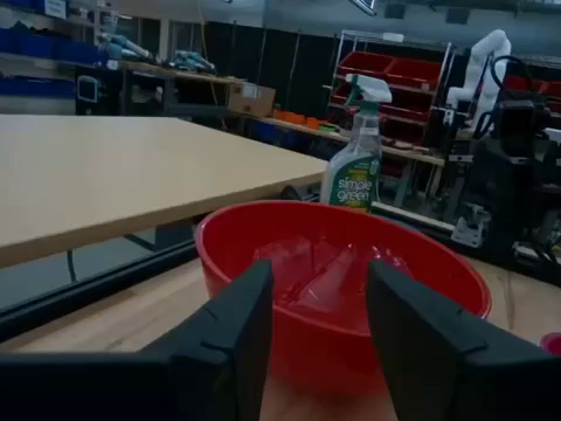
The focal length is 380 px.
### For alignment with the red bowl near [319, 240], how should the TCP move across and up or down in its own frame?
20 mm right, 122 mm down

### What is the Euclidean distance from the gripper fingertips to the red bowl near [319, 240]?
328 mm

